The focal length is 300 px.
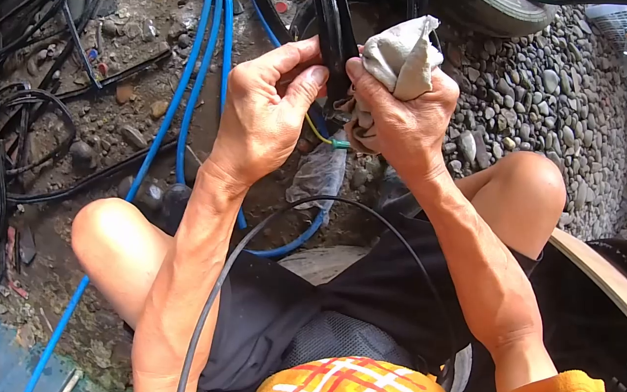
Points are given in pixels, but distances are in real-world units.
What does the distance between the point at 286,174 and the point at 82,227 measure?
0.491m

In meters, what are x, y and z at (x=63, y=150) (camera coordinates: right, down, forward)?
(-0.656, -0.131, 0.588)

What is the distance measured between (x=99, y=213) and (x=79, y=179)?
53.6 centimetres

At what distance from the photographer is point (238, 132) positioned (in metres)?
0.212

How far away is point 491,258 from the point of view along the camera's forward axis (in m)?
0.258

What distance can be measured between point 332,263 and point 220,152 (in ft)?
1.377

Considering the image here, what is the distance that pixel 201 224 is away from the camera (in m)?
0.225

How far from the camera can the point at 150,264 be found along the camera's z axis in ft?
0.861

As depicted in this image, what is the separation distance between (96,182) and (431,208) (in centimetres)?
73.5

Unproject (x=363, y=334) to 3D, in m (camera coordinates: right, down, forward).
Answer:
(0.065, 0.171, 0.342)

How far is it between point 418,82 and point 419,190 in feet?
0.313

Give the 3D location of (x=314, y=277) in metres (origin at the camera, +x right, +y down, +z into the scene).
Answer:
(0.003, 0.149, 0.541)

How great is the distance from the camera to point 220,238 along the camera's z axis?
0.245 meters

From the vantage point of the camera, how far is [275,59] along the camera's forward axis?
0.671 feet

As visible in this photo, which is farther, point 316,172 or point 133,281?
point 316,172

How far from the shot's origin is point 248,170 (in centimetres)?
21.9

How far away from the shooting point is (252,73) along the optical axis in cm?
19.8

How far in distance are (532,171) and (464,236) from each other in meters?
0.126

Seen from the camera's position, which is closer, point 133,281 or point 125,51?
point 133,281

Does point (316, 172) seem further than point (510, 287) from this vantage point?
Yes

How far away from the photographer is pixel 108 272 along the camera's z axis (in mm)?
238
